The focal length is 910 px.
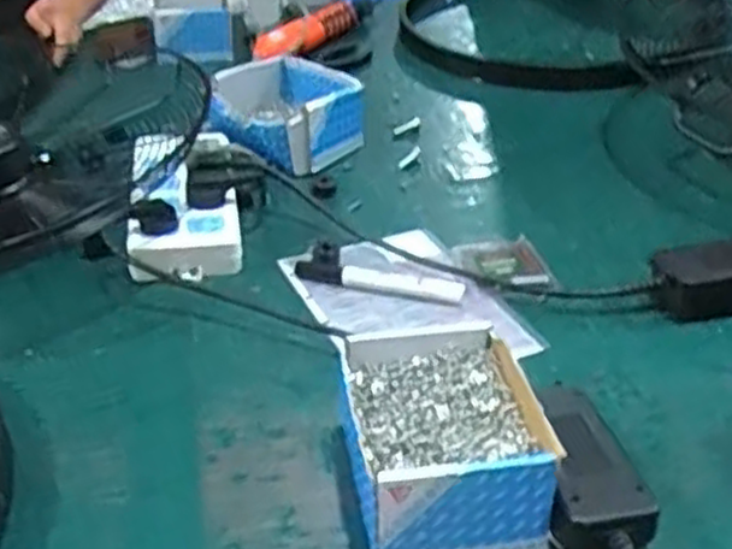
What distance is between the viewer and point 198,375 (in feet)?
2.239

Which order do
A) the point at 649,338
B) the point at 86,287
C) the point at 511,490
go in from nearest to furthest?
the point at 511,490 → the point at 649,338 → the point at 86,287

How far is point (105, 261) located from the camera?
2.684 ft

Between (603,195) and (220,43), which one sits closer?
(603,195)

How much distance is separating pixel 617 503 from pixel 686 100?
1.847 ft

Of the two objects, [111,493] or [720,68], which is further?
[720,68]

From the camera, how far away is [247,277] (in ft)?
2.660

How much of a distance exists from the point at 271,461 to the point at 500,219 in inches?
16.66

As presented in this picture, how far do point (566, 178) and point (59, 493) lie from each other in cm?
62.2

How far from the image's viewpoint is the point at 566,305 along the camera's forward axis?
0.752 m

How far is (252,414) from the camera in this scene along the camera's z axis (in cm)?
63.2

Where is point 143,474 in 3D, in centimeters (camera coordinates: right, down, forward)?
(-14.6, 13.2, 59.9)

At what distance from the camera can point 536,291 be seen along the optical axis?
78.0cm

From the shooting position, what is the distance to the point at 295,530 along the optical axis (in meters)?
0.548

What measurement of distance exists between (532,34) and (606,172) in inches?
22.87

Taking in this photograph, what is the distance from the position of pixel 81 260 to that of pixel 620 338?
18.44 inches

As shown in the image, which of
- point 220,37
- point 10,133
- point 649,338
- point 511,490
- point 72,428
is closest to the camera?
point 511,490

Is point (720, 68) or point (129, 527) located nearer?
point (129, 527)

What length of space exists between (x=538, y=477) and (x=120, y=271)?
0.439 m

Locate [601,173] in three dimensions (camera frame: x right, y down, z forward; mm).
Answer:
(252, -108, 989)

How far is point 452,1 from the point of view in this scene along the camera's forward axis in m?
1.542

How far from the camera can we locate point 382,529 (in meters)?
0.500

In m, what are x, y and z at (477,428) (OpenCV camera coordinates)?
(0.067, 0.093, 0.558)
